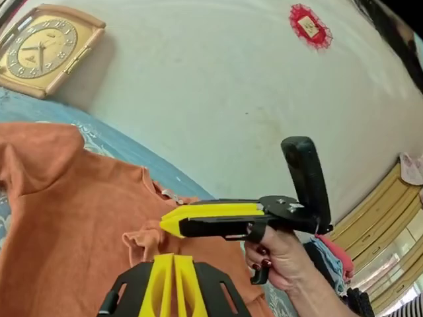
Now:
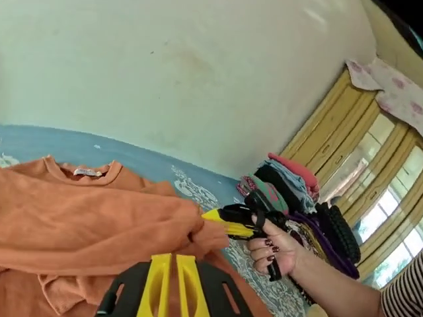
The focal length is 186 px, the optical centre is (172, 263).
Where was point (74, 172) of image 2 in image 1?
[162, 191]
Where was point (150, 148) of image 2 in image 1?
[216, 198]
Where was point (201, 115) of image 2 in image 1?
[268, 181]
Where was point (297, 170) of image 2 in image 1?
[337, 252]
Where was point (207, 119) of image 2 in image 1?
[271, 187]
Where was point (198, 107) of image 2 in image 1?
[268, 173]
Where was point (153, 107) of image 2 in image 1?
[231, 162]
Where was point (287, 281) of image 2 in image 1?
out of view
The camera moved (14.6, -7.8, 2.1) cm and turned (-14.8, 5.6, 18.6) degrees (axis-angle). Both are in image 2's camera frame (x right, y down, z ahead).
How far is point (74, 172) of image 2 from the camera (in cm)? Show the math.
Same point in image 1: (162, 191)
Lens distortion: too large to triangulate
Depth by eye ~ 59.4 cm
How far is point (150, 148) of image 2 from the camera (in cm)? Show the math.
Same point in image 1: (216, 198)
Lens distortion: too large to triangulate
Depth by eye ~ 123.6 cm
